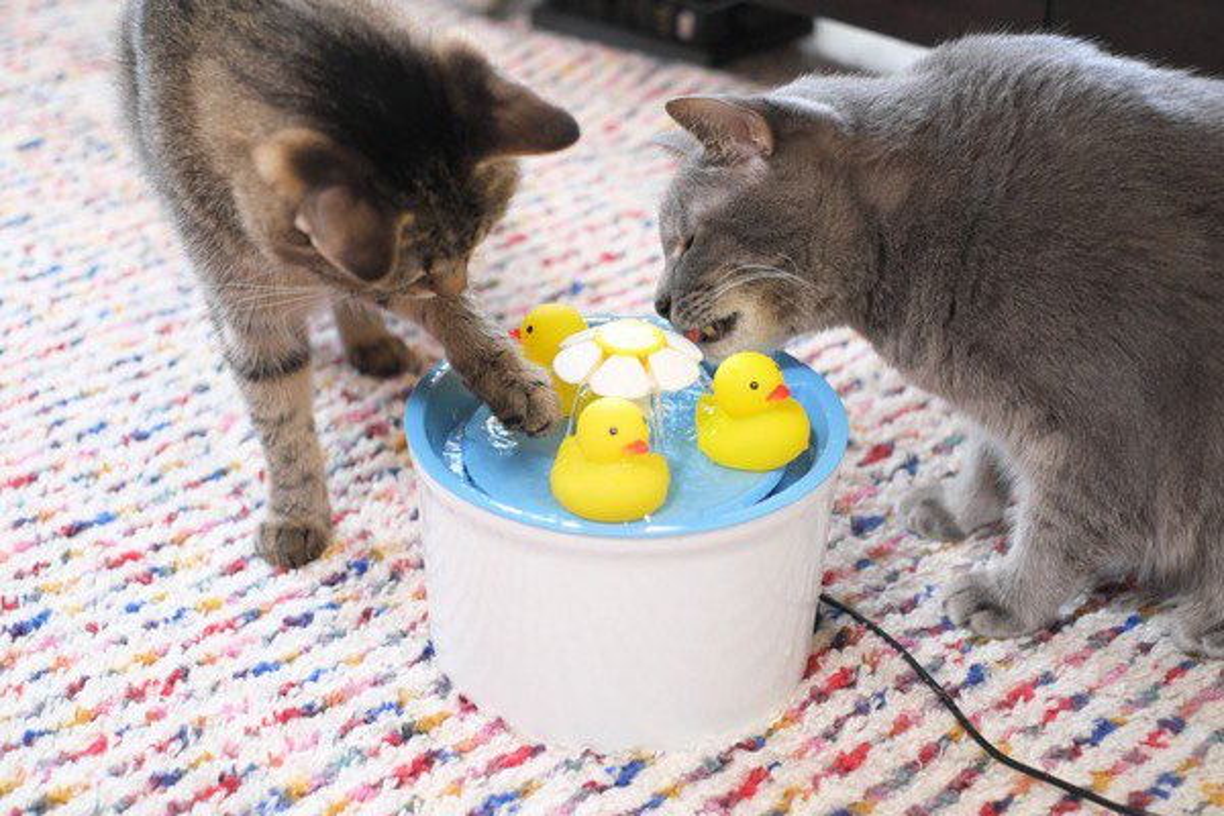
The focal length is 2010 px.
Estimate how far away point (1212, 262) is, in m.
0.827
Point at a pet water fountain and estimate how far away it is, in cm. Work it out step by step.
Location: (633, 582)
Edges: (413, 455), (808, 627)
Apparent size = sqrt((808 - 413)**2 + (627 - 455)**2) = 431 px
Actual size ~ 17.9 cm
Depth = focal length * actual size / apparent size = 2010 * 17.9 / 431 = 83.5 cm
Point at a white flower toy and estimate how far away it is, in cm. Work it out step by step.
Location: (629, 360)
Edges: (553, 360), (698, 362)
Apparent size = sqrt((698 - 553)**2 + (362 - 360)**2) = 145 px
Actual size ~ 6.1 cm
Depth = focal length * actual size / apparent size = 2010 * 6.1 / 145 = 84.6 cm
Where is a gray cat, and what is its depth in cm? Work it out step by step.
Location: (994, 294)
Edges: (792, 86), (1220, 655)
Apparent size = sqrt((1220 - 792)**2 + (655 - 86)**2) = 712 px
Actual size ~ 30.4 cm
Depth = focal length * actual size / apparent size = 2010 * 30.4 / 712 = 85.8 cm
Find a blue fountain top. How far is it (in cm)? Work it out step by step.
Location: (462, 406)
Edges: (413, 455), (837, 464)
Apparent size = sqrt((837 - 413)**2 + (464 - 455)**2) = 424 px
Actual size ~ 18.5 cm
Depth = focal length * actual size / apparent size = 2010 * 18.5 / 424 = 87.7 cm
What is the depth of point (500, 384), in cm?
89.6
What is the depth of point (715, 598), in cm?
81.5
